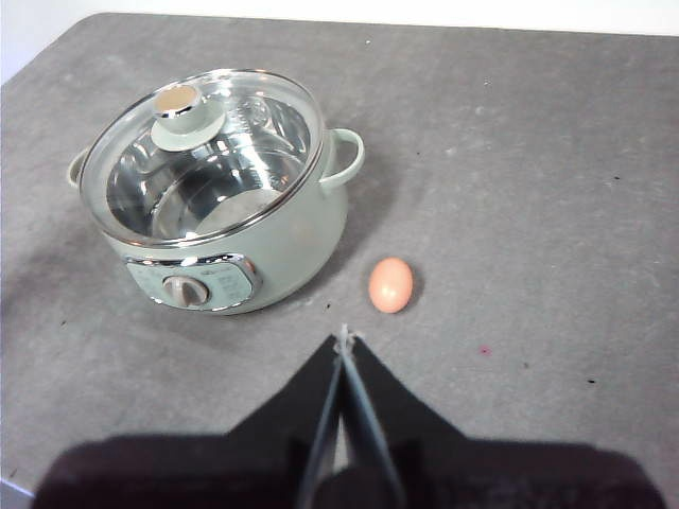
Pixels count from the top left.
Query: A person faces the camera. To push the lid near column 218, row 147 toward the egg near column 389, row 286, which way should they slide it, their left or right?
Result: left
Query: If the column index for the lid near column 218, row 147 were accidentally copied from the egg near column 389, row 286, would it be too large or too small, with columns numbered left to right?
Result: too large
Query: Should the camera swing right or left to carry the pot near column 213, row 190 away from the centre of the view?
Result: right
